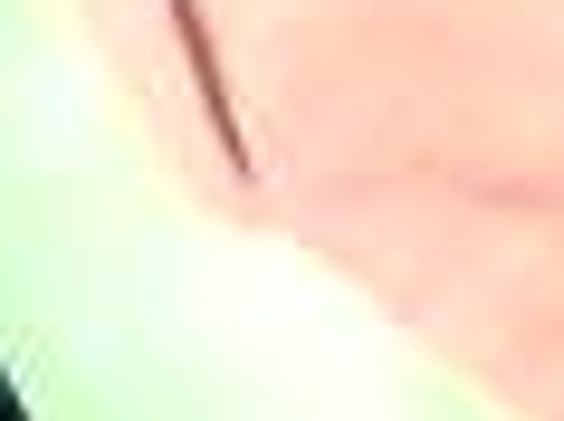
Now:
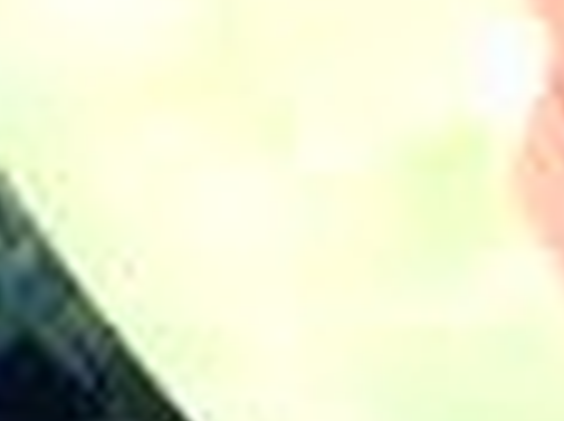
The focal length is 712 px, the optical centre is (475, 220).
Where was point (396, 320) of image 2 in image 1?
[152, 308]
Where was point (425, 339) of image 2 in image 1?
[178, 338]
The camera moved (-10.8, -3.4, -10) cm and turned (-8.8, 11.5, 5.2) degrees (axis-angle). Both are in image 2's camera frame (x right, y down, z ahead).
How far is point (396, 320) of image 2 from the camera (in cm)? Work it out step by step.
Match in image 1: (152, 308)
Lens distortion: too large to triangulate
Depth ≈ 29.1 cm
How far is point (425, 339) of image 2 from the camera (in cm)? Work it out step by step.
Match in image 1: (178, 338)
Lens distortion: too large to triangulate
Depth ≈ 29.0 cm
